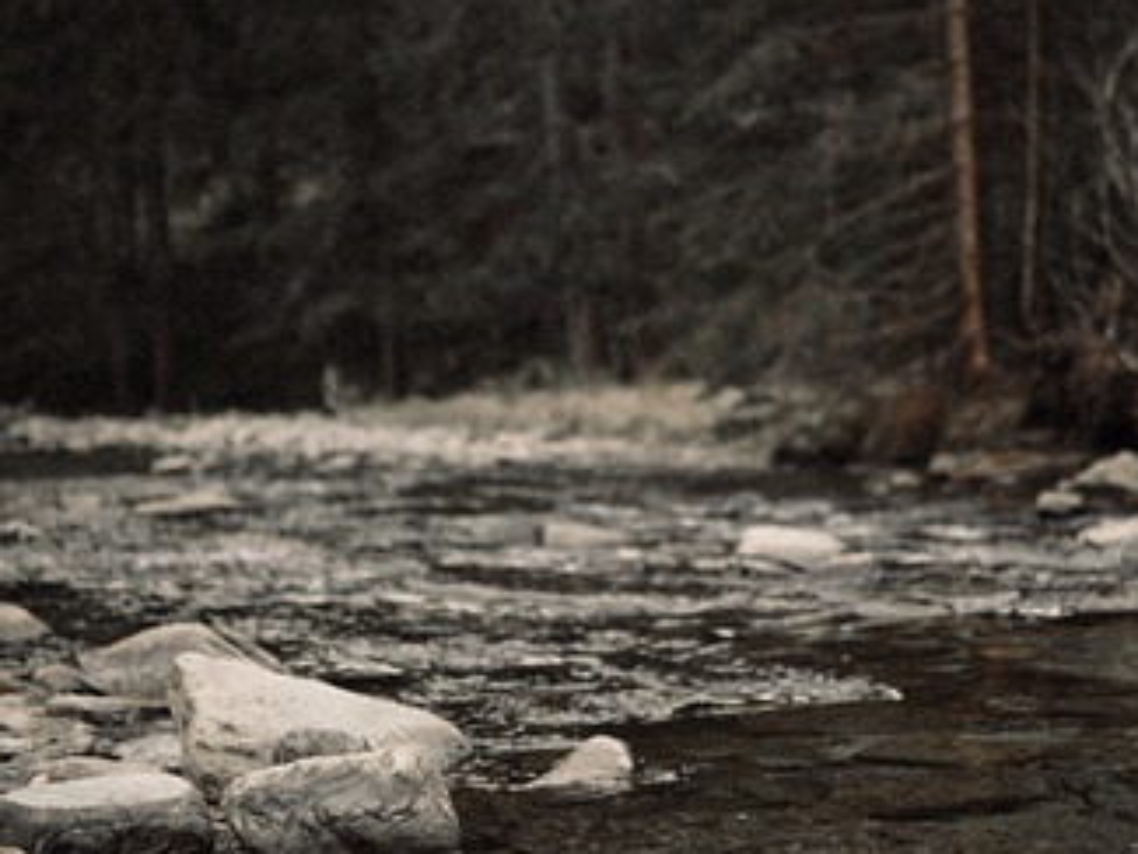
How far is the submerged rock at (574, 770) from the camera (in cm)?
349.2
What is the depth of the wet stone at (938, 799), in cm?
337.3
